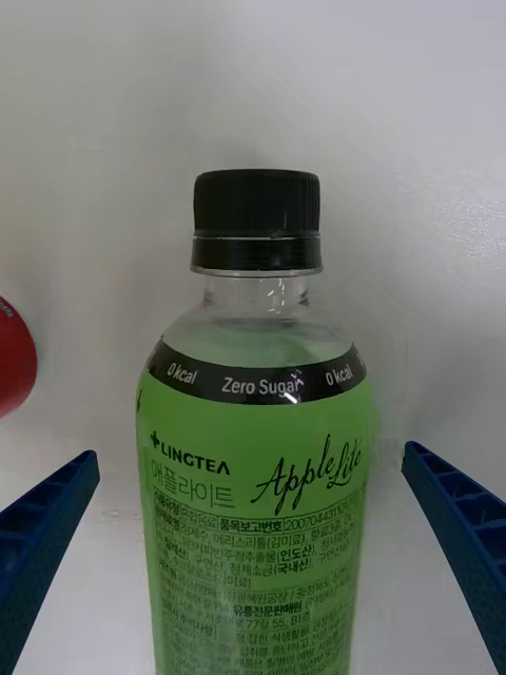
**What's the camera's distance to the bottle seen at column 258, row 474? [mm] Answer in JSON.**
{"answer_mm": 86}

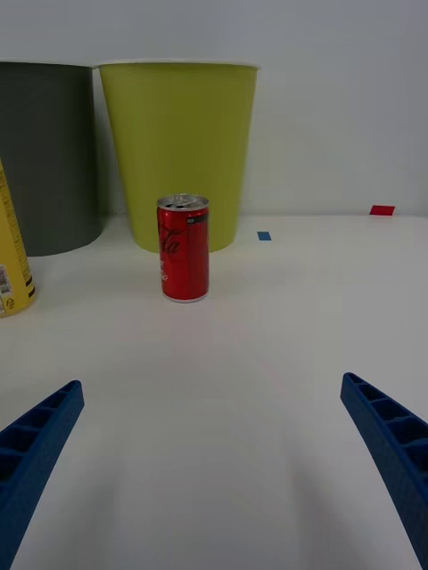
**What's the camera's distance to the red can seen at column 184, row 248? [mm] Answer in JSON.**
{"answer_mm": 345}

